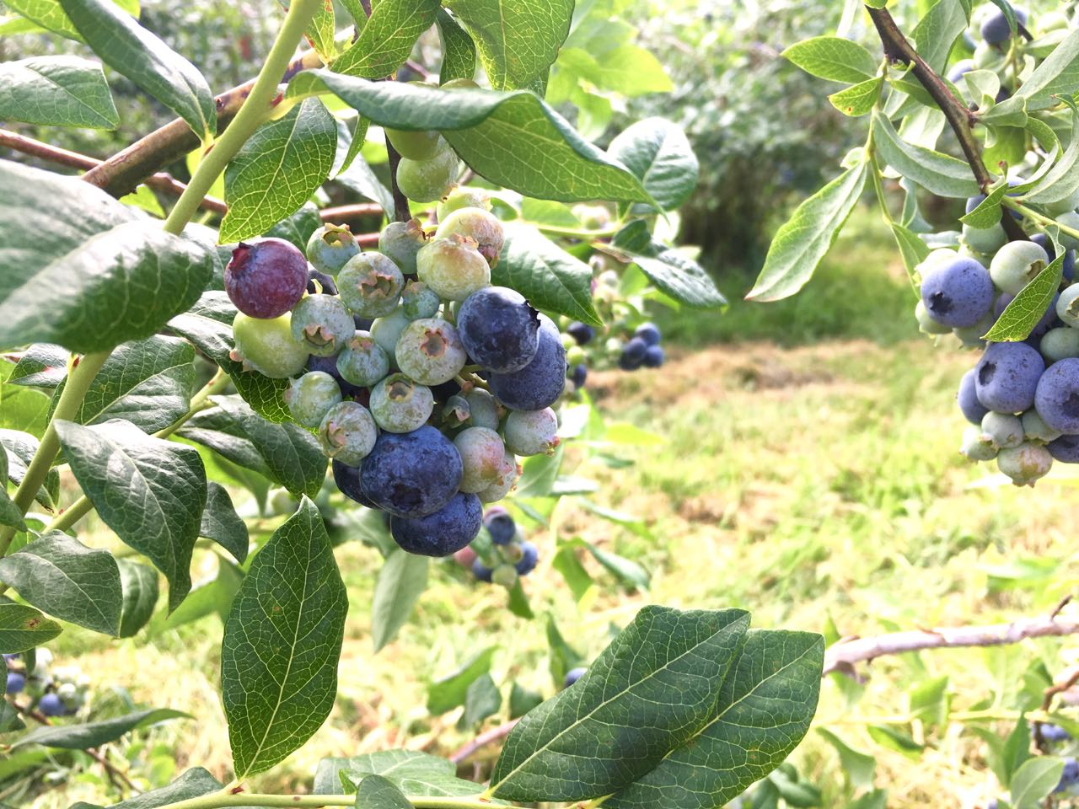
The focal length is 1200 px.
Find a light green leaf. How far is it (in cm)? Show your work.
Position in the image: (489, 135)
Endpoints: (301, 73), (647, 196)
Span in the image = √((647 − 301)² + (196 − 73)²) = 367 px
True span ≈ 5.0 cm
Distance from the camera = focal length × true span / span in the image = 1200 × 5.0 / 367 = 16.3 cm
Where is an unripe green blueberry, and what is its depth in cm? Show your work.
Position in the image: (268, 346)
Endpoints: (232, 327), (304, 365)
Span in the image = √((304 − 232)² + (365 − 327)²) = 81 px
True span ≈ 1.3 cm
Distance from the camera = focal length × true span / span in the image = 1200 × 1.3 / 81 = 19.3 cm
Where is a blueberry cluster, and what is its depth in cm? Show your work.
Position in the image: (407, 362)
Endpoints: (281, 239), (511, 485)
Span in the image = √((511 − 281)² + (485 − 239)²) = 337 px
True span ≈ 5.3 cm
Distance from the camera = focal length × true span / span in the image = 1200 × 5.3 / 337 = 18.9 cm
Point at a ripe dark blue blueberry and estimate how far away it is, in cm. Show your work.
Position in the image: (411, 473)
Endpoints: (359, 484), (459, 461)
Span in the image = √((459 − 359)² + (484 − 461)²) = 103 px
True span ≈ 1.6 cm
Distance from the camera = focal length × true span / span in the image = 1200 × 1.6 / 103 = 18.6 cm
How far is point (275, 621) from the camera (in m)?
0.203
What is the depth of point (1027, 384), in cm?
24.8
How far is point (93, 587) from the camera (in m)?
0.205
